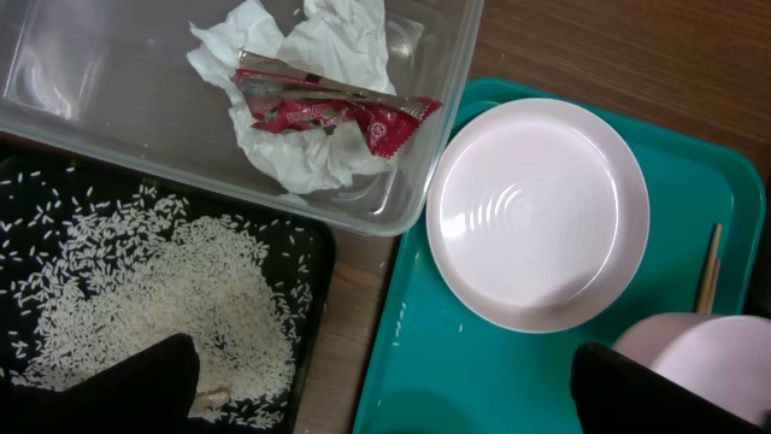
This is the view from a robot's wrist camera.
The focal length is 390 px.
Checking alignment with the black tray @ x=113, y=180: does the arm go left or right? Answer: Left.
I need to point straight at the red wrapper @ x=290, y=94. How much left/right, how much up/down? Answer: Shift it 58 millimeters left and 35 millimeters up.
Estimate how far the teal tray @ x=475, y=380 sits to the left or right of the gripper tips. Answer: Approximately 75 millimeters right.
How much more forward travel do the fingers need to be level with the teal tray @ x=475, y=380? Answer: Something like 163 millimeters.
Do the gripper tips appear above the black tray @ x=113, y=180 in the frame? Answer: No.
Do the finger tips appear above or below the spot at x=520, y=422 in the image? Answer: In the image, the finger tips are above the spot at x=520, y=422.
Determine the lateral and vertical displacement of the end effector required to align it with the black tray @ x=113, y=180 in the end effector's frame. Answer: It's 207 millimeters left and 32 millimeters down in the gripper's frame.
